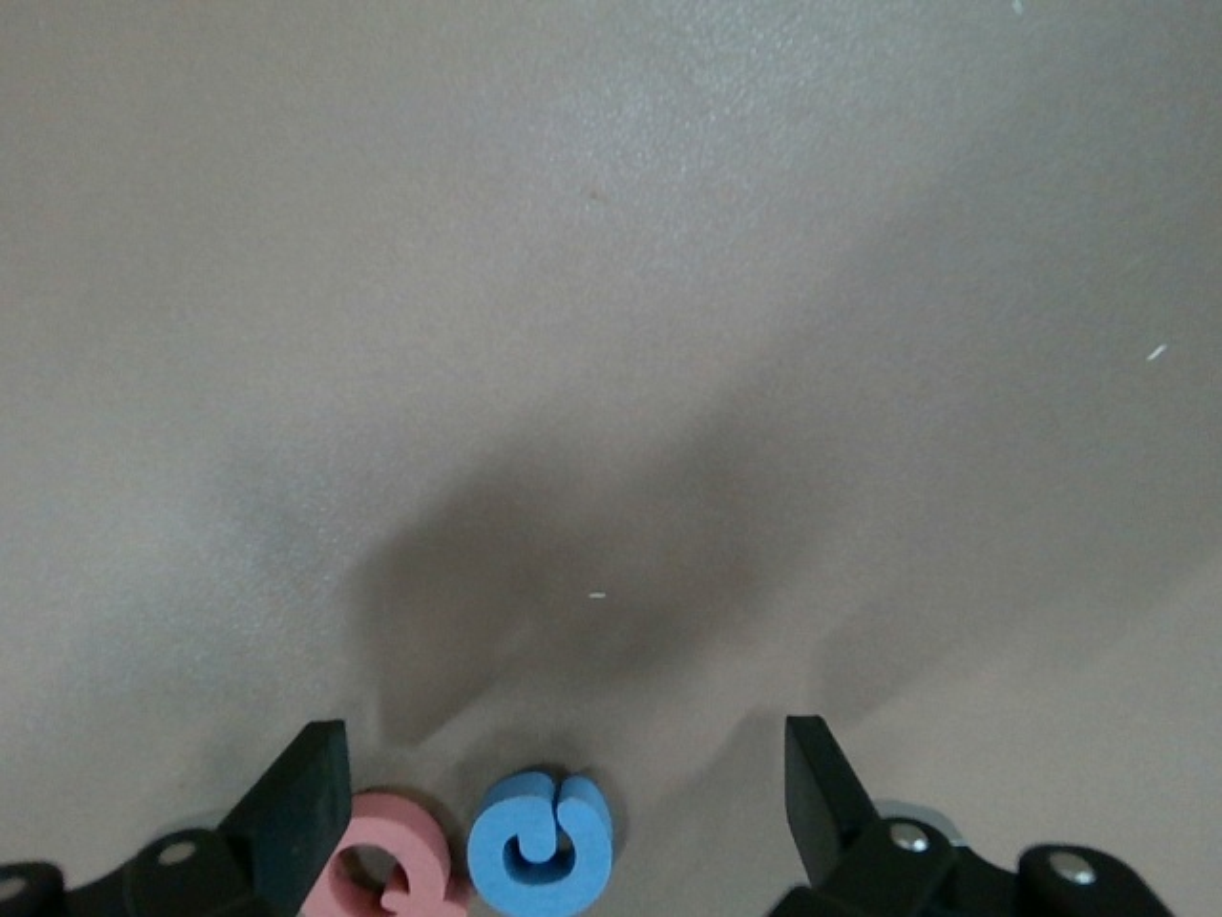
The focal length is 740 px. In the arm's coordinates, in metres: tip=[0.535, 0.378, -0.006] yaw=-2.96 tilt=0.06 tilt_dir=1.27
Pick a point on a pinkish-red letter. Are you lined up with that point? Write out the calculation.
Pinkish-red letter: pixel (398, 870)
Spot straight below the gripper: (566, 730)
Gap right in the picture: about -0.039 m
Gap up in the picture: about -0.033 m
Picture right, in the arm's axes = (cos(yaw), sin(yaw)) = (cos(-2.96), sin(-2.96)) = (-0.984, -0.181)
Picture up, in the arm's axes = (-sin(yaw), cos(yaw)) = (0.181, -0.984)
Move = gap right * picture right + gap up * picture up = -0.039 * (-0.984, -0.181) + (-0.033) * (0.181, -0.984) = (0.032, 0.040) m
Goal = tip + move = (0.535, 0.378) + (0.032, 0.040) = (0.567, 0.418) m
Length of the move = sqrt(0.032^2 + 0.040^2) = 0.051 m
Lined up (within 0.02 m)? 0.051 >= 0.02, so no
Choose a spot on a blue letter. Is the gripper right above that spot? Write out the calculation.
Blue letter: pixel (537, 847)
Spot straight below the gripper: (566, 730)
Gap right in the picture: about -0.006 m
Gap up in the picture: about -0.023 m
Picture right, in the arm's axes = (cos(yaw), sin(yaw)) = (cos(-2.96), sin(-2.96)) = (-0.984, -0.181)
Picture up, in the arm's axes = (-sin(yaw), cos(yaw)) = (0.181, -0.984)
Move = gap right * picture right + gap up * picture up = -0.006 * (-0.984, -0.181) + (-0.023) * (0.181, -0.984) = (0.002, 0.024) m
Goal = tip + move = (0.535, 0.378) + (0.002, 0.024) = (0.537, 0.402) m
Length of the move = sqrt(0.002^2 + 0.024^2) = 0.024 m
Lined up (within 0.02 m)? 0.024 >= 0.02, so no
